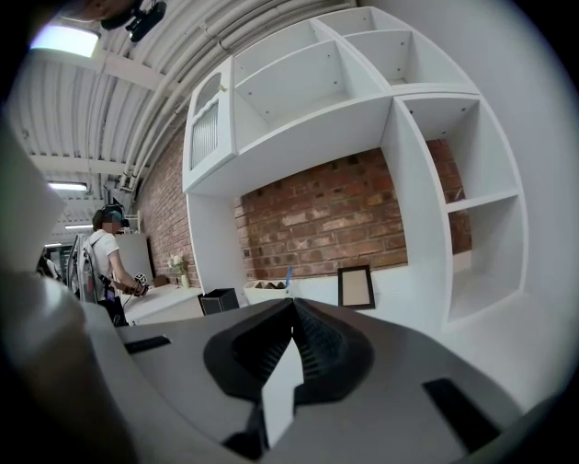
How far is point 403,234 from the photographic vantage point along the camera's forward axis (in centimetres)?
42.6

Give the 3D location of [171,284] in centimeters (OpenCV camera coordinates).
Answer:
(-137.3, 60.4, 128.5)

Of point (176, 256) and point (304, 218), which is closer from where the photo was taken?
point (304, 218)

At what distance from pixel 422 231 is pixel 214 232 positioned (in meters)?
0.694

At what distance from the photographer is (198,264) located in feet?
1.484

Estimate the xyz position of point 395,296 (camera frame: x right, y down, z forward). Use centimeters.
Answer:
(32.6, 20.1, 34.3)

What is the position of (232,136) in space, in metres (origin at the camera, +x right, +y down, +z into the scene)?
(-0.161, -0.268, 0.332)

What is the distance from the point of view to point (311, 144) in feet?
1.144

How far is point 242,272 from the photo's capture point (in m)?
0.645

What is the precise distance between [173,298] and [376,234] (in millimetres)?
1301

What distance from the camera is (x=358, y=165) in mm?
478

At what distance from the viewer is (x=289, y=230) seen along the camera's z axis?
0.624m

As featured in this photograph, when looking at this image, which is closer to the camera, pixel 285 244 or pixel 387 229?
pixel 387 229

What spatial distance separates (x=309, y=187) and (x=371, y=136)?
305mm

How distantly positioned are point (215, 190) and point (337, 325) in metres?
0.598

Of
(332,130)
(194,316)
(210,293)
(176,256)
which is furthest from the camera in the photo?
(176,256)

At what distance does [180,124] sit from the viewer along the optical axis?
114.0 centimetres

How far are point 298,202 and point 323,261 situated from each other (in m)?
0.273

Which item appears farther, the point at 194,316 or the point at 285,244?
the point at 194,316

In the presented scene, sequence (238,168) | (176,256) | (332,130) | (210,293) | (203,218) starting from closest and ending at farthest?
(332,130), (238,168), (210,293), (203,218), (176,256)

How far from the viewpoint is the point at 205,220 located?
1.694 feet

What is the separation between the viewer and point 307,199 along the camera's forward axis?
0.577 metres

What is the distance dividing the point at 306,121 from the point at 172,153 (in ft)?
5.849
